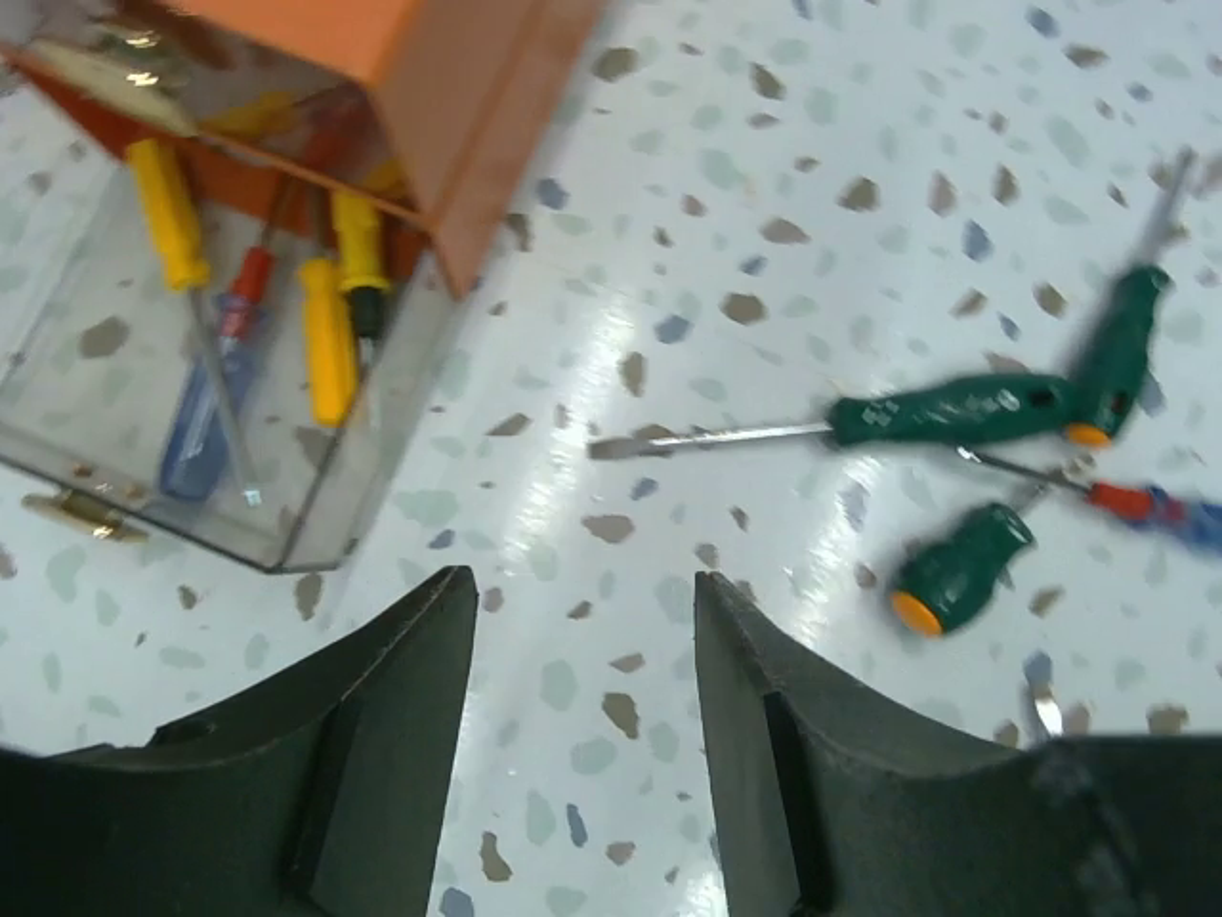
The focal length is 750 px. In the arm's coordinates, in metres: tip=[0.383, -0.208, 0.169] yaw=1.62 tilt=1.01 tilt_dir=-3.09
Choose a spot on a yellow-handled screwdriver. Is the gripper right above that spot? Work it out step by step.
Yellow-handled screwdriver: pixel (172, 218)
Where the gripper would land: (598, 590)
Offset right in the picture ~ -0.169 m
Offset up in the picture ~ 0.145 m
Picture right, in the arm's axes = (cos(yaw), sin(yaw)) = (cos(1.62), sin(1.62)) = (-0.049, 0.999)
Picture up, in the arm's axes = (-sin(yaw), cos(yaw)) = (-0.999, -0.049)
Move = offset right * picture right + offset up * picture up = -0.169 * (-0.049, 0.999) + 0.145 * (-0.999, -0.049) = (-0.137, -0.176) m
Target = tip + move = (0.383, -0.208) + (-0.137, -0.176) = (0.246, -0.384) m
Length of the move = sqrt((-0.137)**2 + (-0.176)**2) = 0.223 m
Lined up (within 0.02 m)? 0.223 >= 0.02, so no
